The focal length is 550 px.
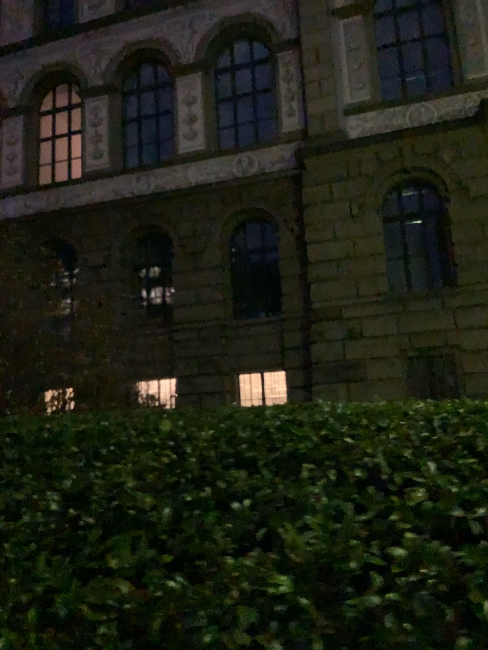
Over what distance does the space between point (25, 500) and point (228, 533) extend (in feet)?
2.41

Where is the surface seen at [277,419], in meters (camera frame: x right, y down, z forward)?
(0.14, 0.42, 2.27)

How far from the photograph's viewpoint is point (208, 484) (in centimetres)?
178

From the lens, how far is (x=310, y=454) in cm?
190

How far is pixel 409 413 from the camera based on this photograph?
6.98 feet

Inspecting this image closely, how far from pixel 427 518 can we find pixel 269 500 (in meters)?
0.46

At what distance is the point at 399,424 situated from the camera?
79.4 inches

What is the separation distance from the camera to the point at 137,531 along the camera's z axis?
1.64m

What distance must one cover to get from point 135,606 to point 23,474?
0.83 metres

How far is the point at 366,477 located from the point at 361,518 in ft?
0.94

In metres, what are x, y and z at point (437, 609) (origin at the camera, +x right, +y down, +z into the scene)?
(0.43, 0.65, 1.22)

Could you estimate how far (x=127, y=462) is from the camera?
191 centimetres

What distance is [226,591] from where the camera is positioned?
53.1 inches

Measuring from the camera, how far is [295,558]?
138 centimetres

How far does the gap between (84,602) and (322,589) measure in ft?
2.01

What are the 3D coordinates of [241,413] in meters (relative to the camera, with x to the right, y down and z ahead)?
(-0.01, 0.43, 2.44)

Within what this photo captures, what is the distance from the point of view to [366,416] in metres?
2.15
